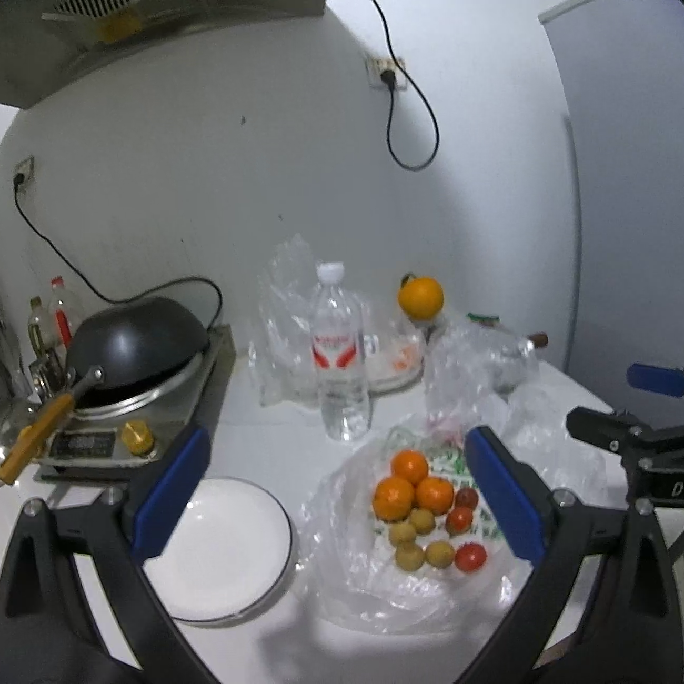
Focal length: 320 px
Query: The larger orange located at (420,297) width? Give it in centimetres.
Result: Roughly 9.8 cm
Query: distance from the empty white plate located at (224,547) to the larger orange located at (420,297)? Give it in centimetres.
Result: Roughly 54.8 cm
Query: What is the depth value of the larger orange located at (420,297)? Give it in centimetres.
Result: Roughly 62.8 cm
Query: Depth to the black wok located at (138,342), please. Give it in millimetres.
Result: Roughly 442 mm
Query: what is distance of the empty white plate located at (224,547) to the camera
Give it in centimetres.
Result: Roughly 25.6 cm
